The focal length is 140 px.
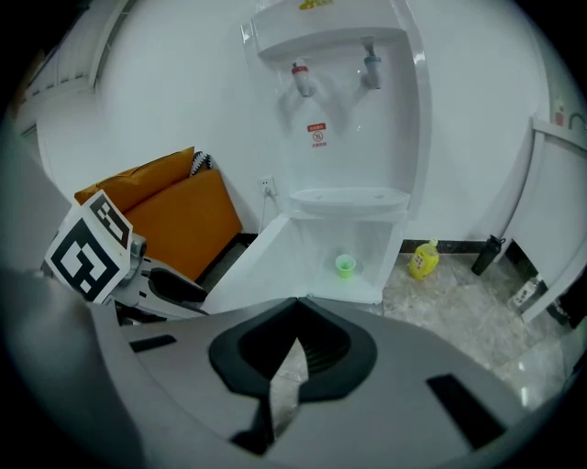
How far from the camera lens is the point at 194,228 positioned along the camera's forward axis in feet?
1.802

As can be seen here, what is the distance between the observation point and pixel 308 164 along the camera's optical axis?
0.269 meters

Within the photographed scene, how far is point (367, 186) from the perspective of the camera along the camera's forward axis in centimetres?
25.8

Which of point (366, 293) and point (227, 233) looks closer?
point (366, 293)

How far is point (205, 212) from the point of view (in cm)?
60.0

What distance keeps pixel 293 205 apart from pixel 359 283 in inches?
16.20

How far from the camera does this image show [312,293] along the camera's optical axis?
1.732 feet

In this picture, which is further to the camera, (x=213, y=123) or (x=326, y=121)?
(x=213, y=123)

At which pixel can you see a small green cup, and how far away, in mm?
(345, 267), 506 mm

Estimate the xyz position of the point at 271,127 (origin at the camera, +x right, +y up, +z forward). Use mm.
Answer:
(-50, 198, 225)

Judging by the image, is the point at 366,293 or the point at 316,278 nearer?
the point at 366,293

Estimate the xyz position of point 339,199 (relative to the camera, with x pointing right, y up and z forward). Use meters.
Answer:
(0.078, 0.060, 0.244)

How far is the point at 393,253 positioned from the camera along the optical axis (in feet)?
1.137

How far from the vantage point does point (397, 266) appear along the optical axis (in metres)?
0.583

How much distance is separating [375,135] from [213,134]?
0.687 metres

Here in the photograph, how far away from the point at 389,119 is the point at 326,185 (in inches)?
6.87

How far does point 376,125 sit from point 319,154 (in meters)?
0.118

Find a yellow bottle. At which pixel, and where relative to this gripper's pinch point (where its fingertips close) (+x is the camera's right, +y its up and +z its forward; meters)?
[423, 259], offset (0.529, -0.063, 0.345)

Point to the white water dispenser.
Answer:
[336, 129]

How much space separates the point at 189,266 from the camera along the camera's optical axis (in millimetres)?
523
